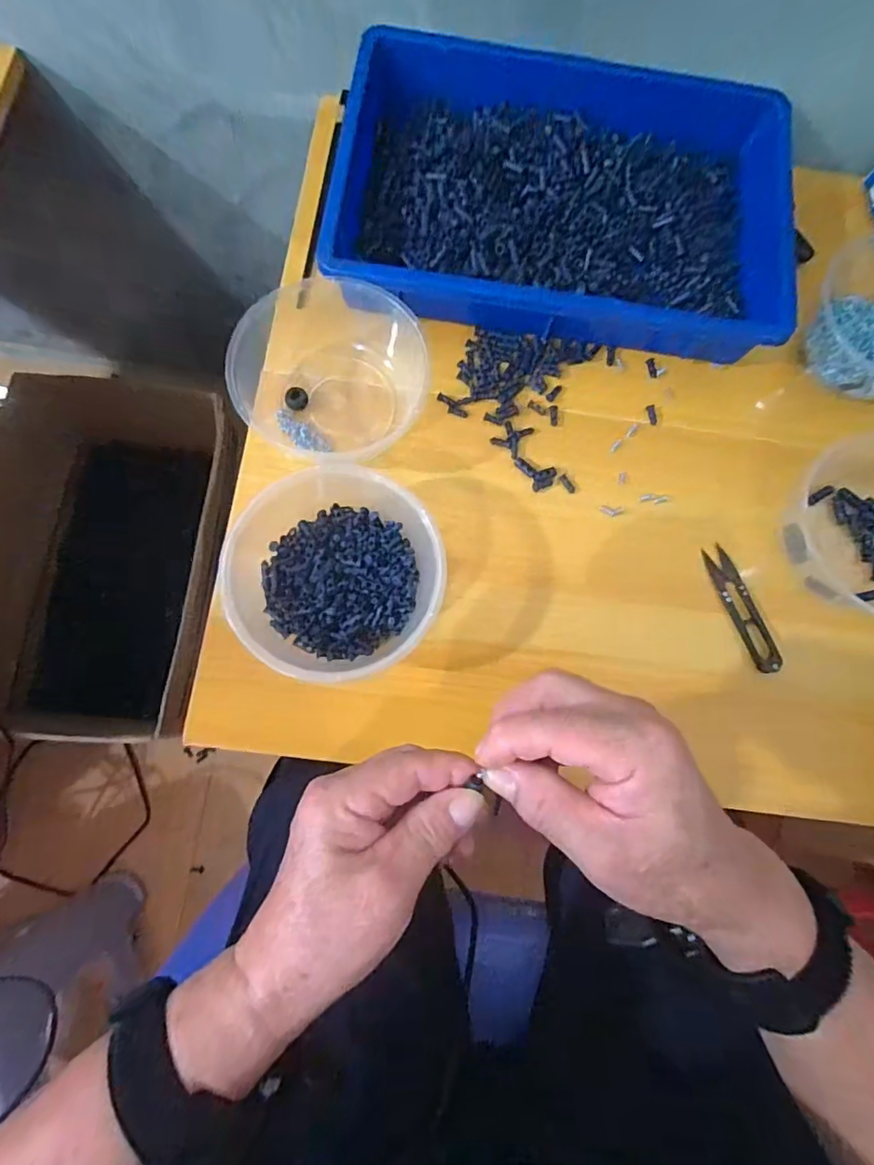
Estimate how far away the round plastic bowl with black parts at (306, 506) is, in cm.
39.0
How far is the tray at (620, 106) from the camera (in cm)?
45.9
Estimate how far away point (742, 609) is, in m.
0.41
